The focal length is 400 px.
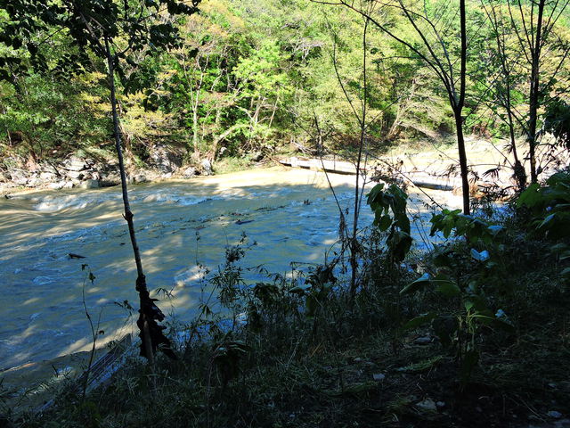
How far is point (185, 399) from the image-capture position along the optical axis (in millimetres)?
1811

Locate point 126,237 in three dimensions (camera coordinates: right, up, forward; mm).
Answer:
(-3590, -536, 9062)

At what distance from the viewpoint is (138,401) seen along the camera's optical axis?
2.07 meters

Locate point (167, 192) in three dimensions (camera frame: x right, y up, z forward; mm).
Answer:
(-4344, 809, 14805)

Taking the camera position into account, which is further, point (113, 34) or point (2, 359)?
point (2, 359)

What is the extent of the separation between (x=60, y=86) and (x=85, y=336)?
14.6m

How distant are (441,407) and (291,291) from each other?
0.90 metres

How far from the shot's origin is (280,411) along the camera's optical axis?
66.0 inches

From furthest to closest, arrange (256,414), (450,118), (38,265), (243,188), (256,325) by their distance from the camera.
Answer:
(450,118)
(243,188)
(38,265)
(256,325)
(256,414)

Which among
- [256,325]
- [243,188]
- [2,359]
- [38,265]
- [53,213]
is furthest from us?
[243,188]

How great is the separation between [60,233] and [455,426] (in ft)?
34.7

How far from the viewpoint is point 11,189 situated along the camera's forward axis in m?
15.5

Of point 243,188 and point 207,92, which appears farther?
point 207,92

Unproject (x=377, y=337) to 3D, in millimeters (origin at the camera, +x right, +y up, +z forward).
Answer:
(580, -776, 2510)

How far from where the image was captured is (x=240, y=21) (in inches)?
732

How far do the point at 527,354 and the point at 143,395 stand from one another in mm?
1898

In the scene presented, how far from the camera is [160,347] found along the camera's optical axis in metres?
2.62

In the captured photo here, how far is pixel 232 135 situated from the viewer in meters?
20.0

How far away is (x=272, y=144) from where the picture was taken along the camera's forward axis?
72.5 ft

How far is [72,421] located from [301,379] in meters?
1.02

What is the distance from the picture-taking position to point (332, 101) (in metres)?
19.2

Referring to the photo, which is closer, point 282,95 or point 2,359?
point 2,359

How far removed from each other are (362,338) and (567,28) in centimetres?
1419
